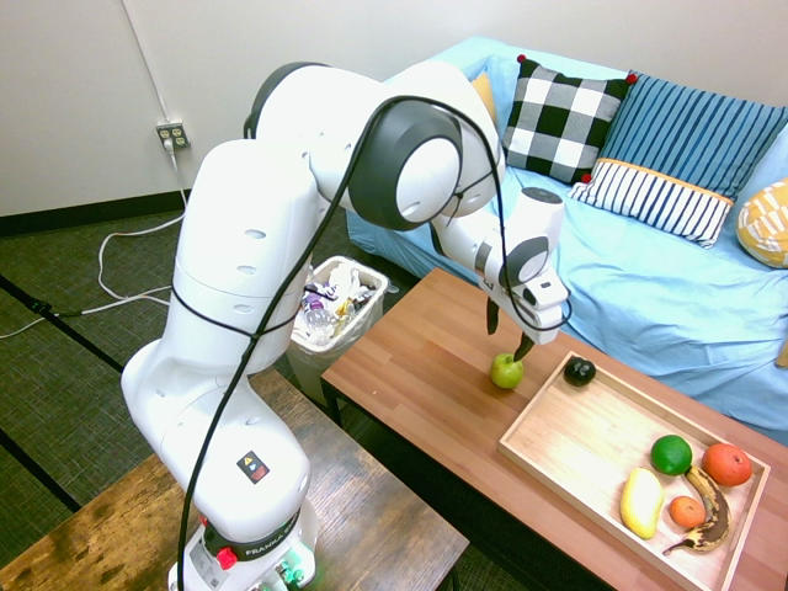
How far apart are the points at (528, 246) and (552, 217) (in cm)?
7.0
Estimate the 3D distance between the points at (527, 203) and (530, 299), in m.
0.170
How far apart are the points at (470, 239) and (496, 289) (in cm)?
21.4
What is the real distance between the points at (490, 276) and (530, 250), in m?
0.070
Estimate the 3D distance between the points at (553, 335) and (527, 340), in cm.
6.3
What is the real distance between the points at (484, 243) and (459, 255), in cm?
4.9
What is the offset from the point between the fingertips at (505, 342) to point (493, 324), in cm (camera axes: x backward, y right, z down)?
-1.0, -2.3, -3.7
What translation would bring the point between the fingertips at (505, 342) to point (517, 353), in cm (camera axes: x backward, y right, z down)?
4.9, 1.3, 1.7
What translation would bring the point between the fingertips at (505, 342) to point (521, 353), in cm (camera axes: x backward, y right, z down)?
4.7, 2.1, 1.7
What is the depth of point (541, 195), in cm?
76.6
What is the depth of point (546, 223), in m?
0.755
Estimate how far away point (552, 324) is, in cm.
84.5
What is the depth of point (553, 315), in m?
0.838
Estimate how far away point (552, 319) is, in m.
0.839
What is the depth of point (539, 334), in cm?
85.6
